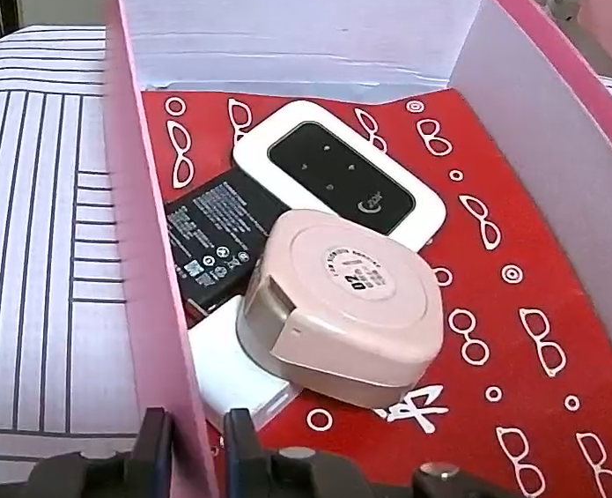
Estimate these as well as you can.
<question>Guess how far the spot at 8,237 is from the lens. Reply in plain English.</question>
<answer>Depth: 0.275 m.</answer>
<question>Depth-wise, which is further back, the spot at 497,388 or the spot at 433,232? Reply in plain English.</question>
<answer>The spot at 433,232 is farther.</answer>
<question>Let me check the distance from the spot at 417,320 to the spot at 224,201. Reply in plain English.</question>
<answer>~0.106 m</answer>
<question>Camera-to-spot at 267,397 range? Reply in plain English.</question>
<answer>It's roughly 0.227 m from the lens.</answer>
